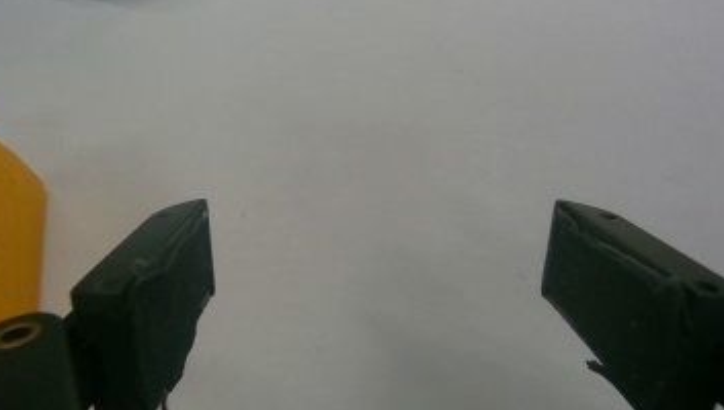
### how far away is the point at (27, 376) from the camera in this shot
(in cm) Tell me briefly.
Maybe 5.2 cm.

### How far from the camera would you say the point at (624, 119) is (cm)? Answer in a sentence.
The camera is 19.8 cm from the point at (624, 119).

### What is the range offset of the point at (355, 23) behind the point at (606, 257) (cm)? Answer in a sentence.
The gap is 15.4 cm.

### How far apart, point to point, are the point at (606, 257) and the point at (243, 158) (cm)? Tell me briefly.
14.4 cm or so.

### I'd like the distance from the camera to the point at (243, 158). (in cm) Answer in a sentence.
That's 18.6 cm.

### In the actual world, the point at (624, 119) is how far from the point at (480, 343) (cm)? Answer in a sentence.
I'd say 12.2 cm.

